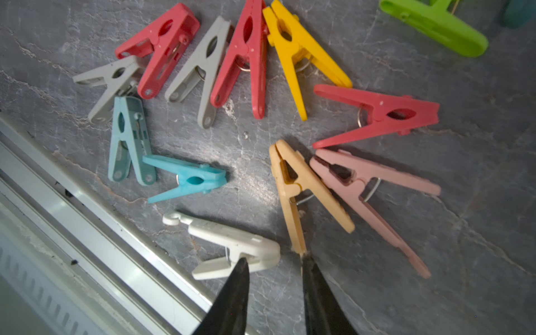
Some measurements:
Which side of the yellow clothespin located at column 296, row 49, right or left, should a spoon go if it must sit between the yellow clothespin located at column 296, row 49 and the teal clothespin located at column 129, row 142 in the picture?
left
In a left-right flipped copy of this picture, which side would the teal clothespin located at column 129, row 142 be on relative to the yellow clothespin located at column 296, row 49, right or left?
right
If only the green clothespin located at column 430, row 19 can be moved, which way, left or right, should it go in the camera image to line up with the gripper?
left
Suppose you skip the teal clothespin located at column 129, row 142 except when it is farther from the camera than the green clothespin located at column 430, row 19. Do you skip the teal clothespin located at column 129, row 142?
no
